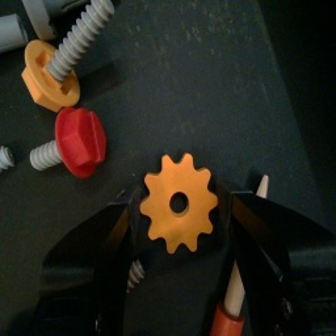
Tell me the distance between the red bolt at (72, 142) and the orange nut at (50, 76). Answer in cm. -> Close to 3.2 cm.
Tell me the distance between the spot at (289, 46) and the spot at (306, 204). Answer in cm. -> Close to 8.6 cm.
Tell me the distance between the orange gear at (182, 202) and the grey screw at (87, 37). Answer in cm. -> Close to 9.3 cm.
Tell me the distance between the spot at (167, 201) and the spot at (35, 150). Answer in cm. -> Close to 8.4 cm.
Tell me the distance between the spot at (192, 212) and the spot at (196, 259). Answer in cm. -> Close to 2.8 cm.
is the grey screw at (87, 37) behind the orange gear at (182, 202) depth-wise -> no
